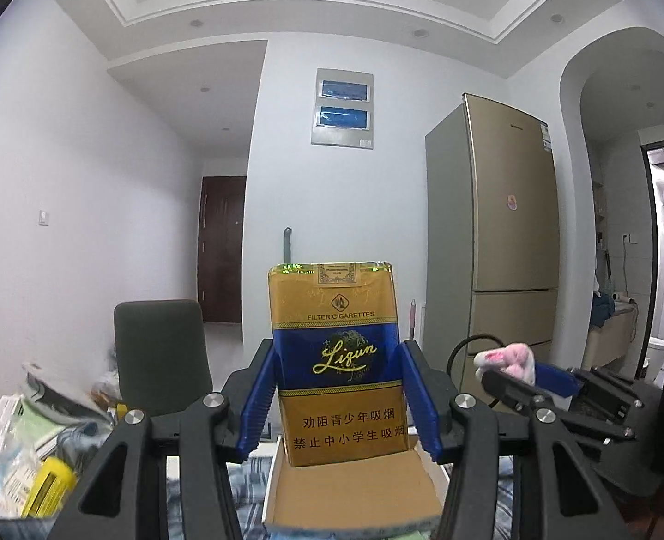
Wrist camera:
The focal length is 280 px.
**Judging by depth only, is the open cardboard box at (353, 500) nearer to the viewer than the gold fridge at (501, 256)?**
Yes.

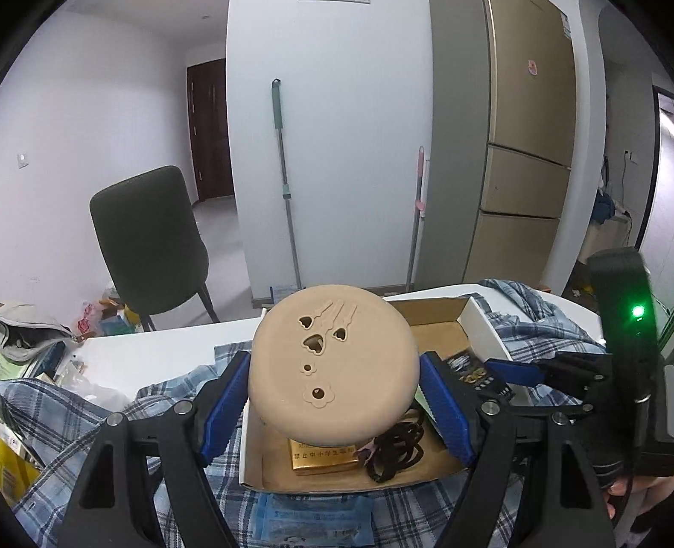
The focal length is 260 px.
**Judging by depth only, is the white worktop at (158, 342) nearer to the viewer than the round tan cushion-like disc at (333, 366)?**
No.

